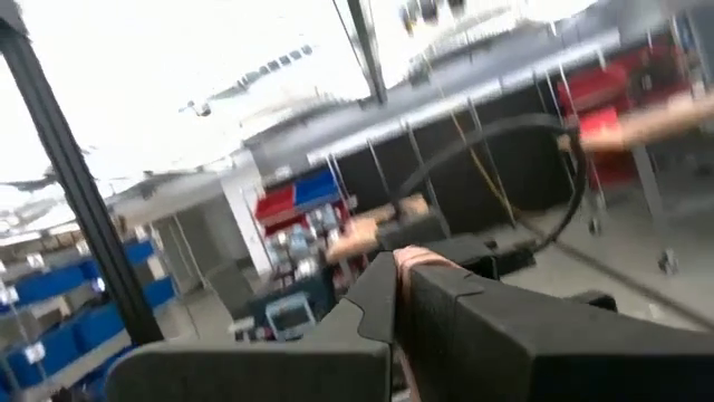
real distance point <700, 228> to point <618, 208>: 1.1m
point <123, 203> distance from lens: 4.8m
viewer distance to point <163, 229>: 5.0m
